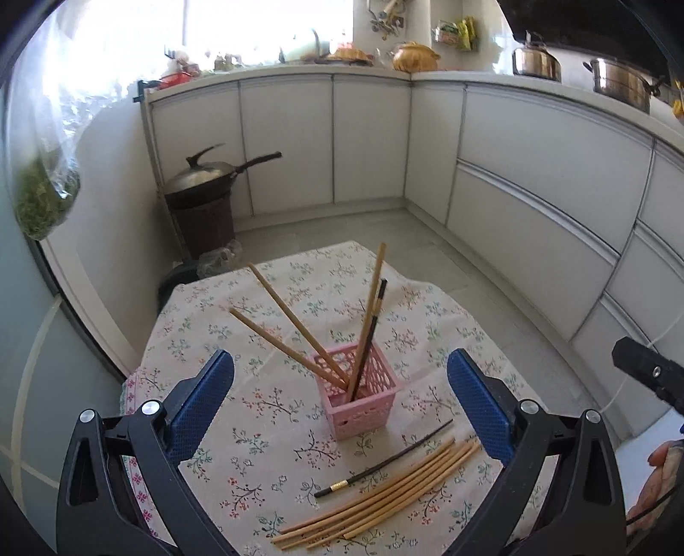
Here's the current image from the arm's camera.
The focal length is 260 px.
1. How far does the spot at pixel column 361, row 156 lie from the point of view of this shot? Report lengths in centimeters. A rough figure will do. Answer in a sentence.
The distance between the lens and the spot at pixel column 361, row 156 is 119 centimeters.
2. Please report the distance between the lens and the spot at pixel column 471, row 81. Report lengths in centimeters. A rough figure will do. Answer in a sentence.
The estimated depth of the spot at pixel column 471, row 81 from the camera is 67 centimeters.
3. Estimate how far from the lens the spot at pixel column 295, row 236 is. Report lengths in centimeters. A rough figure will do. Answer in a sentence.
The z-distance from the camera to the spot at pixel column 295, row 236 is 122 centimeters.
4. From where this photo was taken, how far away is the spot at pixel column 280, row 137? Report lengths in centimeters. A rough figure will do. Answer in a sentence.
The range from the camera to the spot at pixel column 280, row 137 is 102 centimeters.
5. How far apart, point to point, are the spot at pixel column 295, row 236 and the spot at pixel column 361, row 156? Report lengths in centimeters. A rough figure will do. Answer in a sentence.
A straight line from the spot at pixel column 295, row 236 to the spot at pixel column 361, row 156 would be 51 centimeters long.
